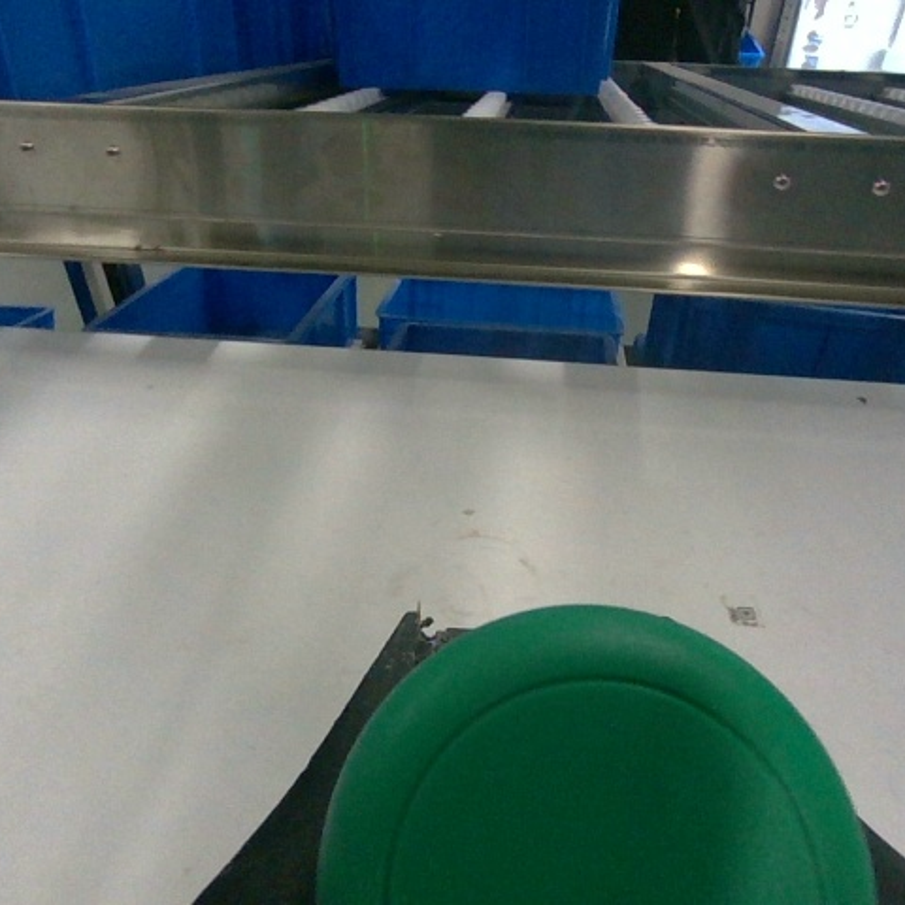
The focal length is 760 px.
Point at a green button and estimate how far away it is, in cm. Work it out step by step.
Position in the image: (594, 764)
Edge pixels: (349, 755), (828, 755)
Size in the image = 828 - 349 = 479 px
Real size ~ 4.6 cm
Distance = focal length * real size / size in the image = 760 * 4.6 / 479 = 7.3 cm
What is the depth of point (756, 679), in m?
0.074
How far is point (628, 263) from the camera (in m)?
0.478
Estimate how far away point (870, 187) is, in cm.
43.7
